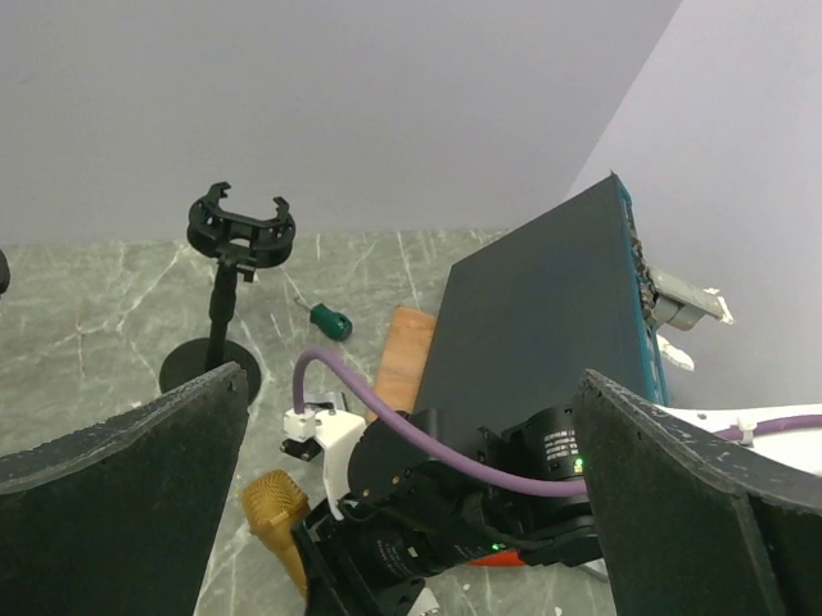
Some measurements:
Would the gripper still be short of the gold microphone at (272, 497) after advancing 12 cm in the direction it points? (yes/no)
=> No
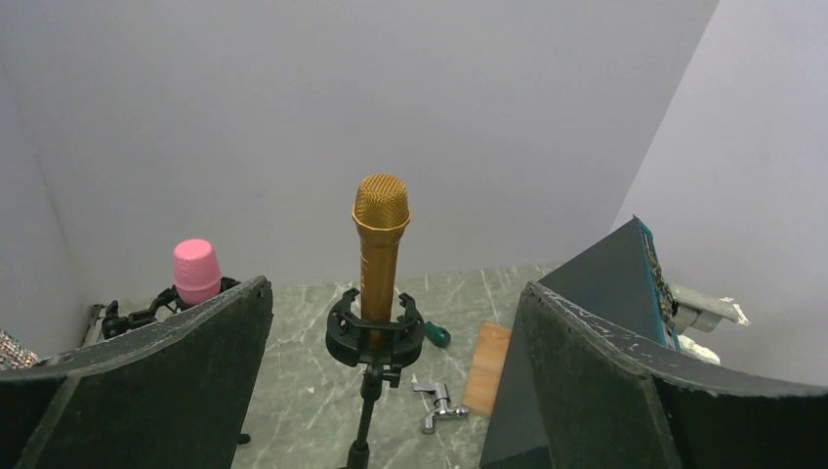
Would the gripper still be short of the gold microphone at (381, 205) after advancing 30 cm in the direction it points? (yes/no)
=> No
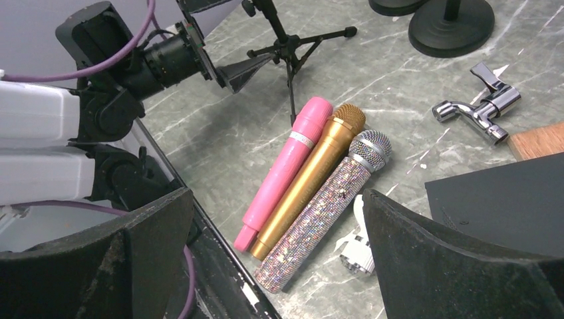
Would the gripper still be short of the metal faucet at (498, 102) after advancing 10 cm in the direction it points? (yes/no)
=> Yes
